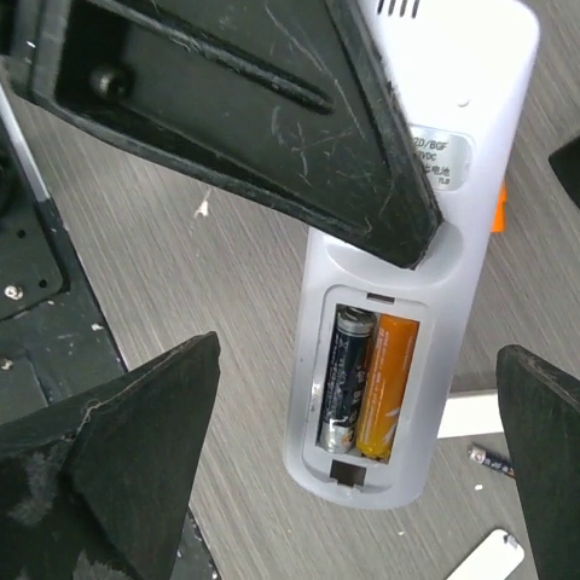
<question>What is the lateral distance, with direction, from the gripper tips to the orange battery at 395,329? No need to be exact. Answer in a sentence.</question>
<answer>The side offset from the fingertips to the orange battery at 395,329 works out to 1 centimetre to the right.</answer>
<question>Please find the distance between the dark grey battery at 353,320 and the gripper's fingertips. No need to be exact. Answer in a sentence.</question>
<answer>The dark grey battery at 353,320 lies roughly 2 centimetres from the fingertips.</answer>
